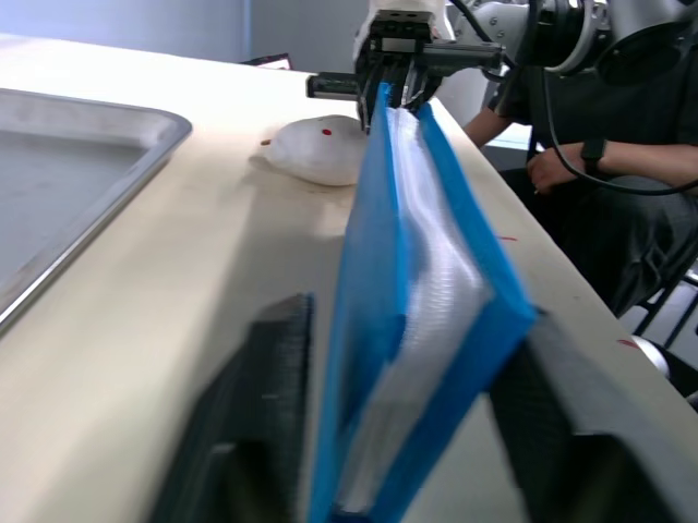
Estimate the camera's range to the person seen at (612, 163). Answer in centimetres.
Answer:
81.2 centimetres.
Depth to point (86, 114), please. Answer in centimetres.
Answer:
31.3 centimetres.
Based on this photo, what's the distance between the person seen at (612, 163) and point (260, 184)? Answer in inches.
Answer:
30.5 inches.
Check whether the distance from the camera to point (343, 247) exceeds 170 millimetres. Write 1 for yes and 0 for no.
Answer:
1
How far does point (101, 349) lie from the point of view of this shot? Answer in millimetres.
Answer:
159 millimetres.
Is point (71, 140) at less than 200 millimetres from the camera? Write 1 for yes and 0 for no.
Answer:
0
